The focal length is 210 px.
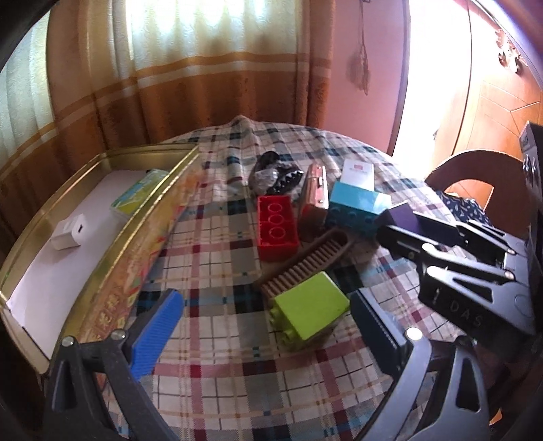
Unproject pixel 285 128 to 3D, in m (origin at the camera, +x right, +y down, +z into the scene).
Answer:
(0.042, -0.211, 0.384)

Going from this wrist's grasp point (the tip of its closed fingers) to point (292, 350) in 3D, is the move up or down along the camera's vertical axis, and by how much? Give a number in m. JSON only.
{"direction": "down", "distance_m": 0.043}

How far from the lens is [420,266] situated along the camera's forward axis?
3.79 inches

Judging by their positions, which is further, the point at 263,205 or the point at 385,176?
the point at 385,176

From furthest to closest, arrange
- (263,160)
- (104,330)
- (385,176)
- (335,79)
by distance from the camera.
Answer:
(335,79), (385,176), (263,160), (104,330)

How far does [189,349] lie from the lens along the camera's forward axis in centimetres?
11.9

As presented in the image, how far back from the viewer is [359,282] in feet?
0.504

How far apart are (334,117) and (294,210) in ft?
2.509

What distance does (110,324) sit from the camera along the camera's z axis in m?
0.103

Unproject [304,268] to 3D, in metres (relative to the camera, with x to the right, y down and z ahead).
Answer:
(0.029, 0.027, 0.151)

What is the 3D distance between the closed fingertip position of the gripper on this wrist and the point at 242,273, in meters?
0.040

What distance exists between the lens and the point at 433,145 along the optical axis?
45.56 inches

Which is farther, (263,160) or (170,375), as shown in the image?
(263,160)

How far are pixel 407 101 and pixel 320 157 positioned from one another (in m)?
0.944

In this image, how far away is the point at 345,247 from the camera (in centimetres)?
16.3

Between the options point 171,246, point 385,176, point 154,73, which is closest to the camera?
point 171,246

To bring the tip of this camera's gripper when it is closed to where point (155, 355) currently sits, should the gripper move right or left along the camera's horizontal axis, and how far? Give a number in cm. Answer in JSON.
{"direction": "left", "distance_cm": 4.9}

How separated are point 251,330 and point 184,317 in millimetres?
51

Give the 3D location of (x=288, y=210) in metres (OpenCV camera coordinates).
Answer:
(0.021, -0.020, 0.186)

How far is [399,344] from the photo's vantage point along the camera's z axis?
5.8 cm

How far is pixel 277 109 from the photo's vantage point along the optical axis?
61.3 centimetres

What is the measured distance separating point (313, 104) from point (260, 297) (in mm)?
641

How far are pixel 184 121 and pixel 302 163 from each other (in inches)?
19.64

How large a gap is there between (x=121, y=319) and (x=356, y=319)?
15.8cm

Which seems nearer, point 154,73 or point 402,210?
point 402,210

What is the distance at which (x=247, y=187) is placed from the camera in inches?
9.71

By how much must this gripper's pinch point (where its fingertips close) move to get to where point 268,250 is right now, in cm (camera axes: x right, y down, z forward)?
(0.2, -2.1, 2.7)
